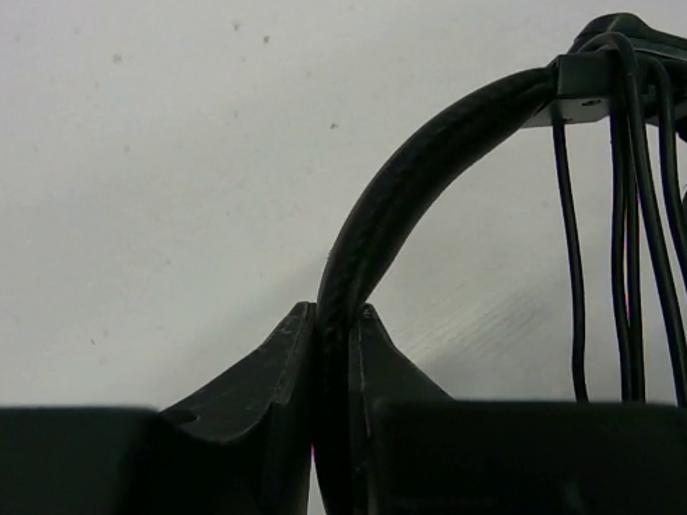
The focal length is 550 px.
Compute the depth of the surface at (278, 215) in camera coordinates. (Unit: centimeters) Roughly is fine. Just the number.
33
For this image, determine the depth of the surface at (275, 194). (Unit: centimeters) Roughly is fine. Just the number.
34
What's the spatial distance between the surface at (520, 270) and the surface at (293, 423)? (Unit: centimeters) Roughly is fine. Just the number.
25
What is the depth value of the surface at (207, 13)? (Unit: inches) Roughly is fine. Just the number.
16
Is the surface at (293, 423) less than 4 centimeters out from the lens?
nope
